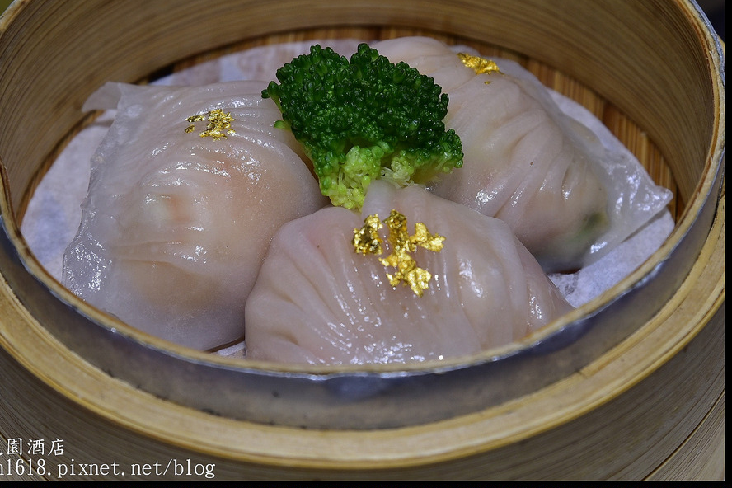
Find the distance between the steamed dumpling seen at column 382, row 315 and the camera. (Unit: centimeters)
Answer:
24.9 centimeters
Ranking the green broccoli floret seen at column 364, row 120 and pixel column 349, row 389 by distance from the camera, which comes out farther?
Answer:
the green broccoli floret seen at column 364, row 120
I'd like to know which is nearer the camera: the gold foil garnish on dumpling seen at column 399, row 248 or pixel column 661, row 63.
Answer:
the gold foil garnish on dumpling seen at column 399, row 248
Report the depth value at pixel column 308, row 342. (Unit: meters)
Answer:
0.249 meters
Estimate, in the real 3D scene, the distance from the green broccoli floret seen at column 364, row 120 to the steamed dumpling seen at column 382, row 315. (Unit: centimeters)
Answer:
3.8 centimeters
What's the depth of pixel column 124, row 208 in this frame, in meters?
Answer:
0.275 meters
